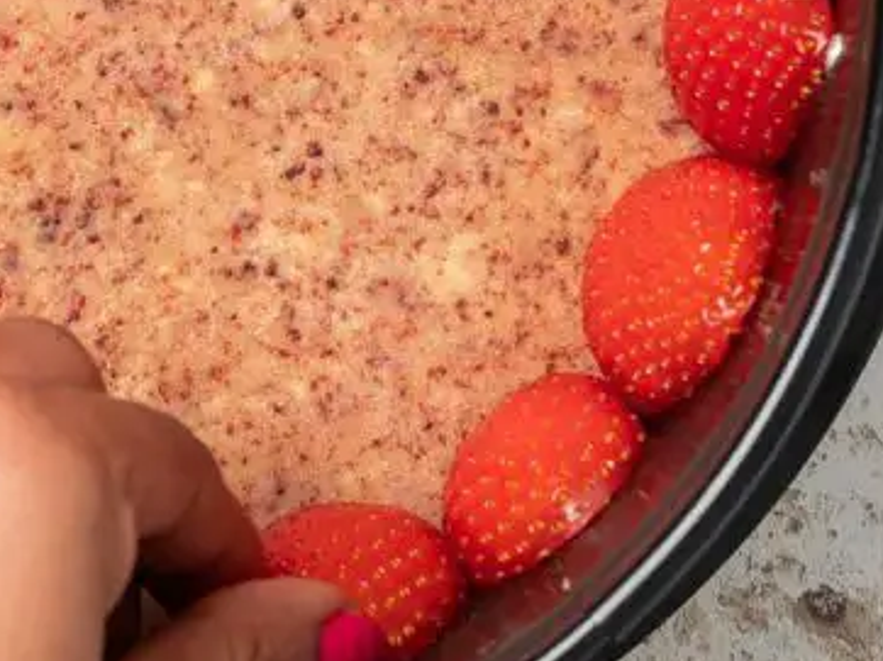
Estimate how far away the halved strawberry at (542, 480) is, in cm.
66.7
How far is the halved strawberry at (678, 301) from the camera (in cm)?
66.5
